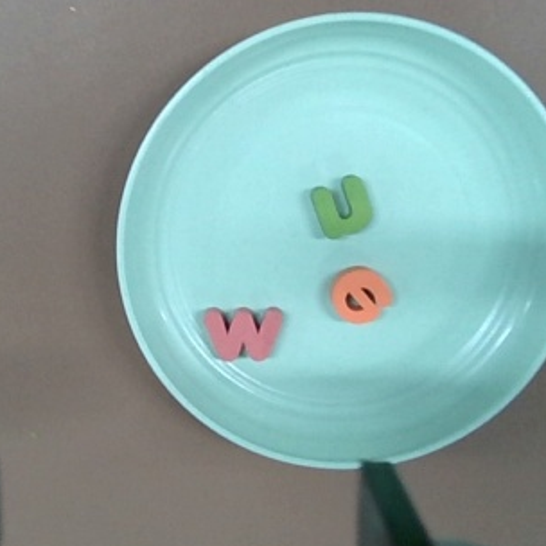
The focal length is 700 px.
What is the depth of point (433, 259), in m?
0.316
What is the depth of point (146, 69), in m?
0.309
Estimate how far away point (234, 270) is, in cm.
31.8
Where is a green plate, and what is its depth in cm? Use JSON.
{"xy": [390, 101], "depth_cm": 30.2}
